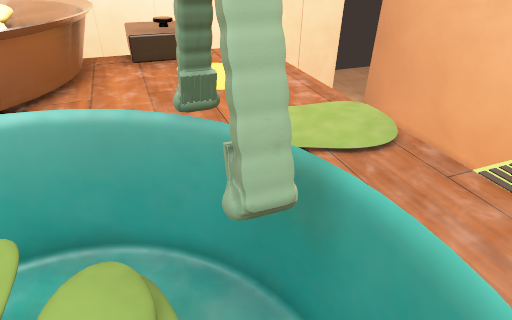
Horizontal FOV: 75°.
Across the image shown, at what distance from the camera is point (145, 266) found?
38.0 centimetres

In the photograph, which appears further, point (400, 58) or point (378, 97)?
point (378, 97)

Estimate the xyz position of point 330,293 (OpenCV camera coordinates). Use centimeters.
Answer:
(6.0, 10.8, 27.0)

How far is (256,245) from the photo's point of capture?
1.083ft

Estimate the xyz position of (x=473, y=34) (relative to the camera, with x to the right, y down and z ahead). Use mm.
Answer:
(1156, -667, 1770)

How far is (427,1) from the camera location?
78.43 inches

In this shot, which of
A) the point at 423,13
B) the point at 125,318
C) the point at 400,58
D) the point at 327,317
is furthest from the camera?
the point at 400,58

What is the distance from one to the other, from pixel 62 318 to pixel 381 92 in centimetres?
259.0

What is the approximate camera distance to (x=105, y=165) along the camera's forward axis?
34.2 cm

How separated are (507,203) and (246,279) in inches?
16.29

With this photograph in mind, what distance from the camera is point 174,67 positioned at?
1077 millimetres

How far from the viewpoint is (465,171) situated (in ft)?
1.871

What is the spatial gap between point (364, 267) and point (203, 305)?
18.5 centimetres

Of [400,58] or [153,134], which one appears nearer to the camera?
[153,134]

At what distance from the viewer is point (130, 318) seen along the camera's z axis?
210mm

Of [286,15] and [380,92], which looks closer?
[286,15]

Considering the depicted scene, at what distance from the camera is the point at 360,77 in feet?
11.090

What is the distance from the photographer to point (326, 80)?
7.924 feet

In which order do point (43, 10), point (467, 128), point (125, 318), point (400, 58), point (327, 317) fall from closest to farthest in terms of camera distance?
point (125, 318), point (327, 317), point (43, 10), point (467, 128), point (400, 58)

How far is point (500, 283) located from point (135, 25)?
1.265 meters

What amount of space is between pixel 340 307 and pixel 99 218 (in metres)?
0.271

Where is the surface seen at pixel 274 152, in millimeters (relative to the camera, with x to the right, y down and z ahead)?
(9, -4, 167)

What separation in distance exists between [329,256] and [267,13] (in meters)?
0.185
